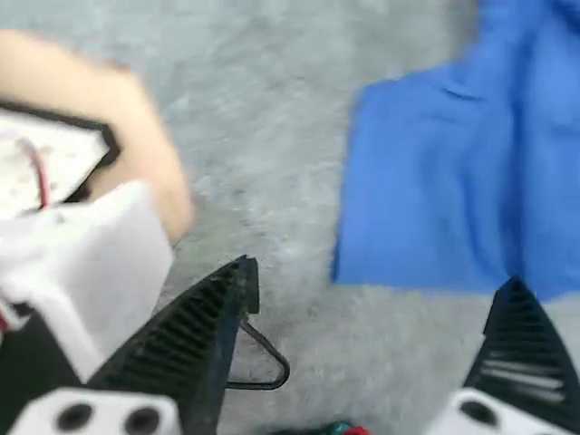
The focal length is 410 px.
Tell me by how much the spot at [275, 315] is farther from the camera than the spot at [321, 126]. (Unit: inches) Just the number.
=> 1.8
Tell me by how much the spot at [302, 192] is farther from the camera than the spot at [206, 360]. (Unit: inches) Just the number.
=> 4.1
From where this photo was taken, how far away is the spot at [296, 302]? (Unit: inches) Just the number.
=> 8.7
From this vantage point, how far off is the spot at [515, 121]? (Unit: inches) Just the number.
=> 7.0
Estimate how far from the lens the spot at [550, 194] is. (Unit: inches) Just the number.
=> 7.5
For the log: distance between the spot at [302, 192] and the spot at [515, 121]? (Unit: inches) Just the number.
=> 3.8
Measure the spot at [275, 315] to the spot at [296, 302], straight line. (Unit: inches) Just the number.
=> 0.6
